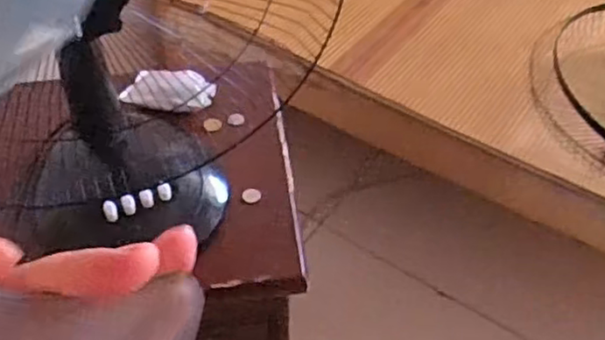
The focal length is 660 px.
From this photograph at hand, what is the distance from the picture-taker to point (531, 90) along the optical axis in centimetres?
94.9

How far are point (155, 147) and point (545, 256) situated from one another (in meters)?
0.79

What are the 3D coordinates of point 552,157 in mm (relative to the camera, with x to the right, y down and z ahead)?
(326, -17, 876)

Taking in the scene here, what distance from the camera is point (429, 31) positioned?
1064mm

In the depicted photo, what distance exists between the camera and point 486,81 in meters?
0.98

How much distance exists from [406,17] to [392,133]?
21.2 cm

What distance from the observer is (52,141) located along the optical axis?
2.244ft

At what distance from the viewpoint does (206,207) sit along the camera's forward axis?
649 mm

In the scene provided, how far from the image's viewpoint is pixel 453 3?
1104 mm

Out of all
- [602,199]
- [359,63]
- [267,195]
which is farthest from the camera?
[359,63]

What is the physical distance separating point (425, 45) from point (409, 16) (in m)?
0.07

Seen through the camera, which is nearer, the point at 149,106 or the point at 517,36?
the point at 149,106

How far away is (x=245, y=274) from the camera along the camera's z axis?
643 millimetres

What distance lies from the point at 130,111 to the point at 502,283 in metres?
0.82

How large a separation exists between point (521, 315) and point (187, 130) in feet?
2.58

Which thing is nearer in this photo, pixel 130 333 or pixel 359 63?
pixel 130 333

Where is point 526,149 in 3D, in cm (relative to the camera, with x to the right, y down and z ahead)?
(29.9, -2.8, 89.3)

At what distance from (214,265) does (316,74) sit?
1.369ft

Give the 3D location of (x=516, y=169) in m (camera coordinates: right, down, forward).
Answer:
(0.296, -0.001, 0.929)

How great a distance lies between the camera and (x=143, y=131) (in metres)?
0.76

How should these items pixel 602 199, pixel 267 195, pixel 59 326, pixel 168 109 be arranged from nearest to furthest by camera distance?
pixel 59 326 < pixel 267 195 < pixel 168 109 < pixel 602 199

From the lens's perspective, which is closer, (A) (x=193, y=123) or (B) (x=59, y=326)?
(B) (x=59, y=326)

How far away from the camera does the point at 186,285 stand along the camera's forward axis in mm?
223
